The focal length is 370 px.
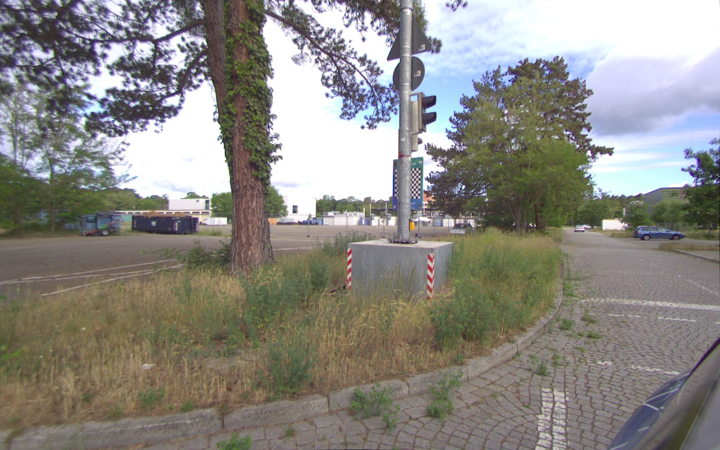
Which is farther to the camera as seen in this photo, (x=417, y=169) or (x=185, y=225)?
(x=185, y=225)

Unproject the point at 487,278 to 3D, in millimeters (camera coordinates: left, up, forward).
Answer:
(-2496, -1036, 7005)

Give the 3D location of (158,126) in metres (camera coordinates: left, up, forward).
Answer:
(6.33, 2.92, 11.96)

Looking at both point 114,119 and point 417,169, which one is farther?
point 114,119

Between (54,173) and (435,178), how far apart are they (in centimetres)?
3332

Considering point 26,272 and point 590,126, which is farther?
point 590,126

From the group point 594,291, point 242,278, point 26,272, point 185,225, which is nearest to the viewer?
point 242,278

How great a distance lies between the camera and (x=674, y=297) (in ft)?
25.5

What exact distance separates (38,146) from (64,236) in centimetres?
549

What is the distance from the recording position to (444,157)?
43734 millimetres

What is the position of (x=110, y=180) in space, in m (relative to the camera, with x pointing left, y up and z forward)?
(17.18, 2.70, 26.10)

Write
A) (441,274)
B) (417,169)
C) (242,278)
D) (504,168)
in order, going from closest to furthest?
(441,274), (417,169), (242,278), (504,168)

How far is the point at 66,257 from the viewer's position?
487 inches

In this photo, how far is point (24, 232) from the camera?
24122 millimetres

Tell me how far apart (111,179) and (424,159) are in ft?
82.6

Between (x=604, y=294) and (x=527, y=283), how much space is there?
2718mm

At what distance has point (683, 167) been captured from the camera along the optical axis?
2569cm

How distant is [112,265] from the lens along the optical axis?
1064 cm

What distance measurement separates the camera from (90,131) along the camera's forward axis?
11.1 metres

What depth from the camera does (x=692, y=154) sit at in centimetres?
2506

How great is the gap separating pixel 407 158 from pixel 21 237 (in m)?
26.2

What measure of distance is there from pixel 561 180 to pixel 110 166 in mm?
32643

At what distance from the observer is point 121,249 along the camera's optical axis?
15.1 metres
